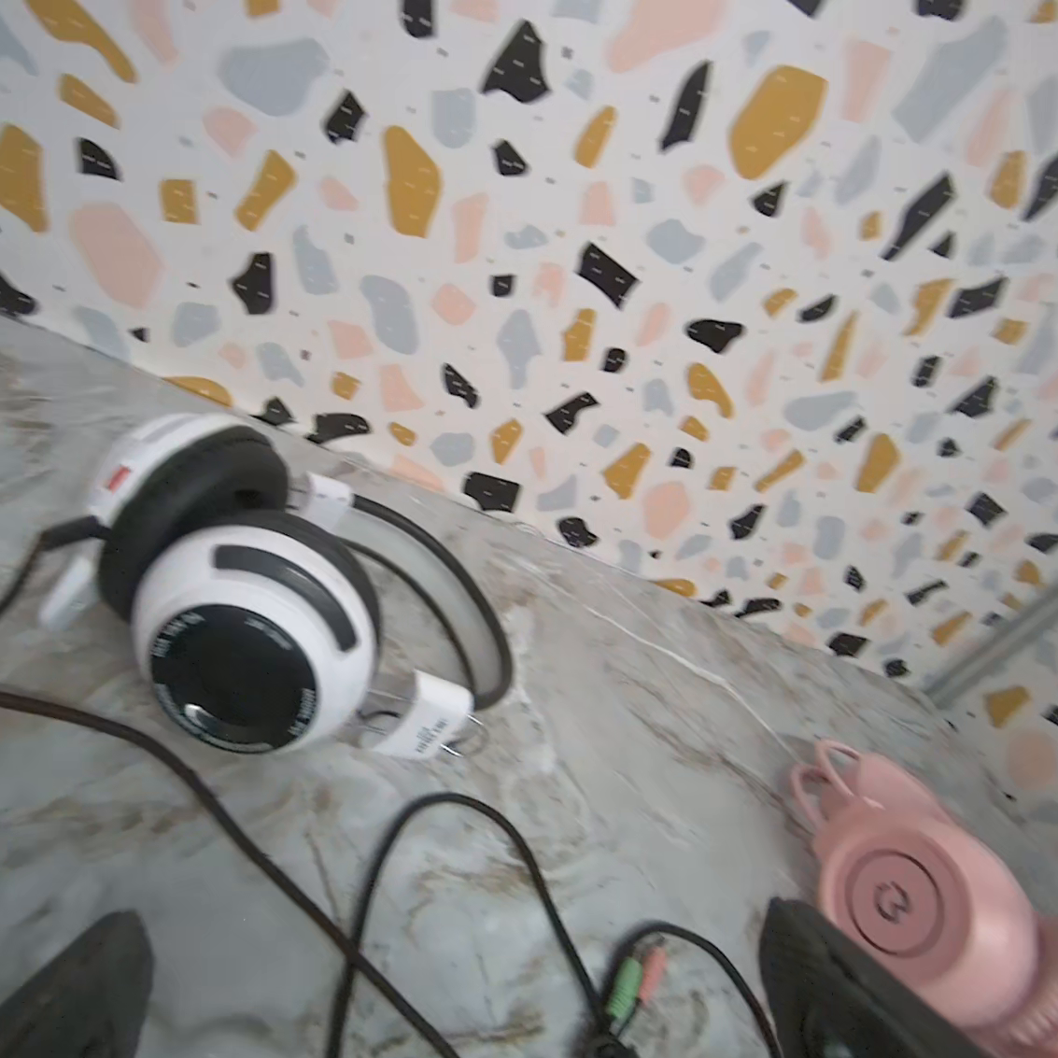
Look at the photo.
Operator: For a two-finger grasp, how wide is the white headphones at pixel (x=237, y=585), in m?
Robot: 0.182 meters.
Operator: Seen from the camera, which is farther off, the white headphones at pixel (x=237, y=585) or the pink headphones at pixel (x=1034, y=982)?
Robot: The pink headphones.
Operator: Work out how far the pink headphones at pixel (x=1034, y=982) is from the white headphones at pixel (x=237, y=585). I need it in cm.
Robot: 44.5 centimeters.
